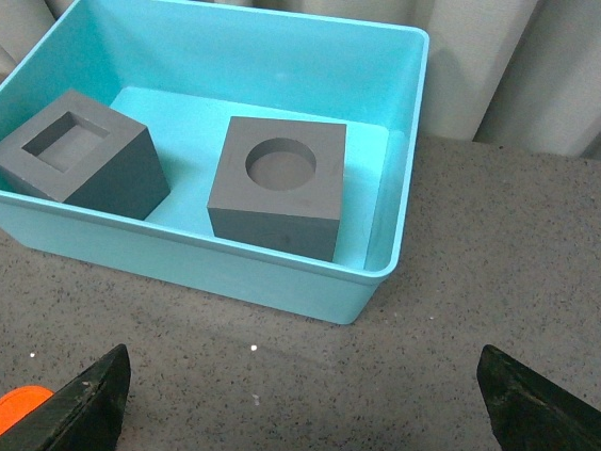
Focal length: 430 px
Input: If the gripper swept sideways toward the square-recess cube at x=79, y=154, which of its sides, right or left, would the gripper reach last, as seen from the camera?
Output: left
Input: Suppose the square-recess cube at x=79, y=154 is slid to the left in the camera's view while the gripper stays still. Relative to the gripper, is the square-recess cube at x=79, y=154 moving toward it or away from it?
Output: away from it
